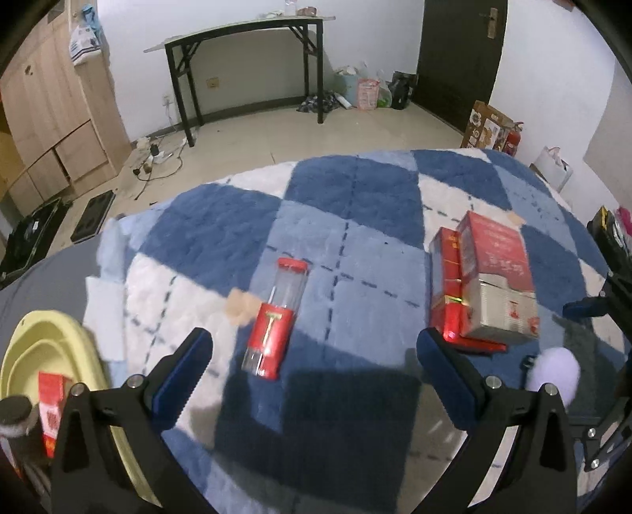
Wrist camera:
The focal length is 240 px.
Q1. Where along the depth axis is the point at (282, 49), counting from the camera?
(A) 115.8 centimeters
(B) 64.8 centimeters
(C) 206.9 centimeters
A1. A

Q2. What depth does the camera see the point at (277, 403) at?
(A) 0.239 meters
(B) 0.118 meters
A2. B

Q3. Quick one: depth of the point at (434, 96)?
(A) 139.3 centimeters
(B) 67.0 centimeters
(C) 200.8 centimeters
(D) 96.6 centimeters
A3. A

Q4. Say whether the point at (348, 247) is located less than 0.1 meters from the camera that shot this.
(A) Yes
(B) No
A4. B

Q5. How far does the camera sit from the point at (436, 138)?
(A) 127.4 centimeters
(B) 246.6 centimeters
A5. A

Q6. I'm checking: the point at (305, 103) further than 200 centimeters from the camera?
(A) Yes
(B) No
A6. B

